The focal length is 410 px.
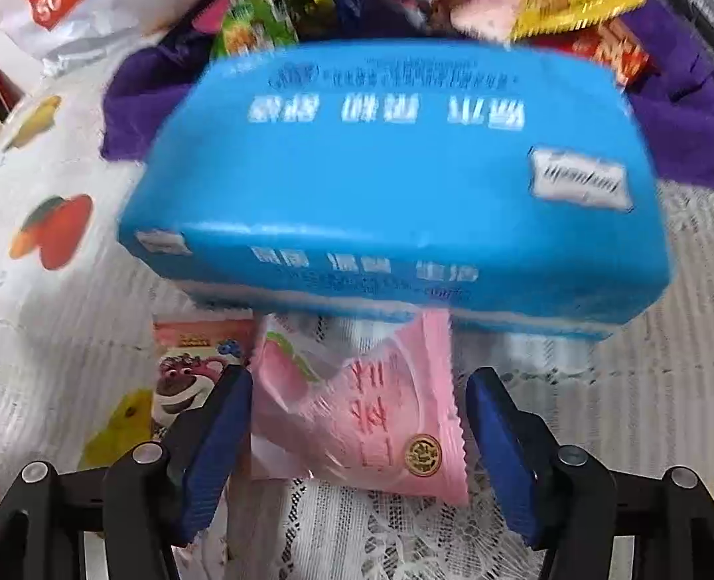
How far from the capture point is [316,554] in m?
0.109

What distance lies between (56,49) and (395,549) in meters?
0.501

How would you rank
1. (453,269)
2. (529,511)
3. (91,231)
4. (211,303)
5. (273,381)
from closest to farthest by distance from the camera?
(529,511) → (453,269) → (273,381) → (211,303) → (91,231)

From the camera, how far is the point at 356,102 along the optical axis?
0.106m

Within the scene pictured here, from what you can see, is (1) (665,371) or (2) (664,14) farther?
(2) (664,14)

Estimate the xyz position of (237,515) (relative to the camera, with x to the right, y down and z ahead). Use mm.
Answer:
(-40, 76, 118)

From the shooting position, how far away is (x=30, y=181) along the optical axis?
23.0 cm

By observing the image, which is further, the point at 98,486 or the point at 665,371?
the point at 665,371

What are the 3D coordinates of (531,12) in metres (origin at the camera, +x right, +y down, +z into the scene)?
(0.084, -0.131, 0.149)

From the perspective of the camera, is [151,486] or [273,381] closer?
[151,486]

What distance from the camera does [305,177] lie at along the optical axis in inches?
3.90

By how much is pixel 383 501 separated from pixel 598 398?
7.8cm

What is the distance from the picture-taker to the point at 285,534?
11.3 centimetres

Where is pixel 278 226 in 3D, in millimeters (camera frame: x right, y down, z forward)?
(-19, -15, 96)

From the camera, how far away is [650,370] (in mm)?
116

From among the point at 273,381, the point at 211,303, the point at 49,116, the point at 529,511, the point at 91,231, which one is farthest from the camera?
the point at 49,116

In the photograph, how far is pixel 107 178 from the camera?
207mm

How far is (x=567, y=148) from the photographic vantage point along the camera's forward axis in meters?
0.090

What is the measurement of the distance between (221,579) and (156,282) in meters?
0.124

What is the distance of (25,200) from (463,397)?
1.013 feet

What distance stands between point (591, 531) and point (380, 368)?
7.0cm

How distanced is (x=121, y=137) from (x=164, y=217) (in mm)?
138

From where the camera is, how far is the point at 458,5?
0.178 metres
